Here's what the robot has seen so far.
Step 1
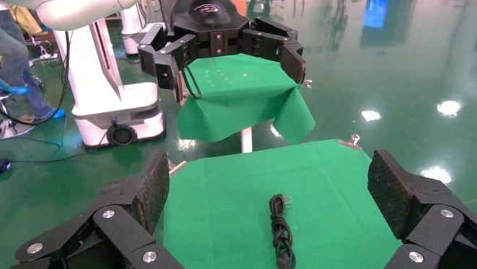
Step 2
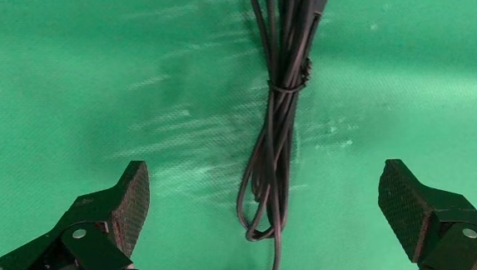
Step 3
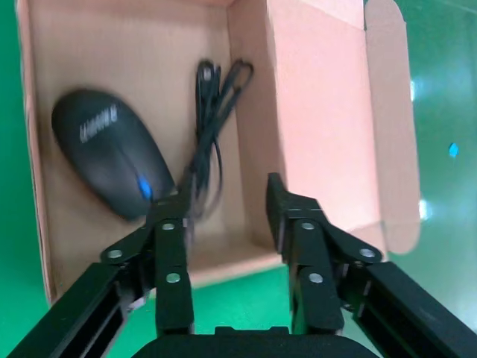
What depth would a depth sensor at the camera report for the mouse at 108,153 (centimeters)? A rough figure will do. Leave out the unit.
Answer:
23
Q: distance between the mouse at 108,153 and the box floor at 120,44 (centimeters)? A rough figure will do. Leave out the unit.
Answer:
10
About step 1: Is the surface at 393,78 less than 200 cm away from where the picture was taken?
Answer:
Nope.
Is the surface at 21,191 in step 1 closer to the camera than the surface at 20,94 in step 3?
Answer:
Nope.
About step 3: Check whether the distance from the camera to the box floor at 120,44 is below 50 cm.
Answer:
Yep.
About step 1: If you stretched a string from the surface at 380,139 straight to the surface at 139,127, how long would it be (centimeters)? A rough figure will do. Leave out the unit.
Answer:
146
